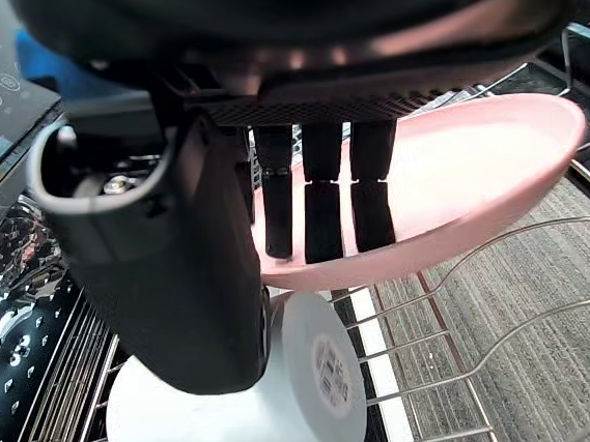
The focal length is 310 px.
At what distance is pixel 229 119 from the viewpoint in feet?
0.219

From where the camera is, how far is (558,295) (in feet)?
1.540

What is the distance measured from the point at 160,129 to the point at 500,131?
0.614ft

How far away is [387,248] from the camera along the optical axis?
0.093m

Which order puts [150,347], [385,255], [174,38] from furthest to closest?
1. [385,255]
2. [150,347]
3. [174,38]

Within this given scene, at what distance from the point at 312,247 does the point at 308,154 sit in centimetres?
4.0

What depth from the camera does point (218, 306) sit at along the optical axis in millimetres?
65

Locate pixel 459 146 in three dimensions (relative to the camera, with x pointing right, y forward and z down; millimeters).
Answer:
(105, 201, -48)

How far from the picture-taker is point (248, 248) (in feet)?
0.236

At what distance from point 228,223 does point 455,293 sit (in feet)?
1.943

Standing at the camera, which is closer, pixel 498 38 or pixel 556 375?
pixel 498 38

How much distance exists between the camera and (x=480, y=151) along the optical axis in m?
0.181

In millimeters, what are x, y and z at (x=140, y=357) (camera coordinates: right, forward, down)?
(-34, 69, 30)

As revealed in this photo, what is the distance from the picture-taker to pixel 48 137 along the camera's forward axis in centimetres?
4.8

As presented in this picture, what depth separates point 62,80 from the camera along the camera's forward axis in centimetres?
4.5

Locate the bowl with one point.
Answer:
[473, 170]

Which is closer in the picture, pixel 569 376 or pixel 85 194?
pixel 85 194

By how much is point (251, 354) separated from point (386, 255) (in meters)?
0.048
